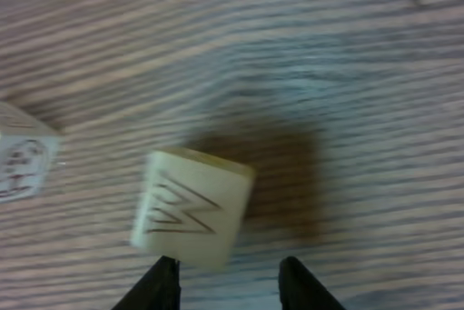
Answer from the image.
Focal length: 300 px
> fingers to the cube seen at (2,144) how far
8.7 cm
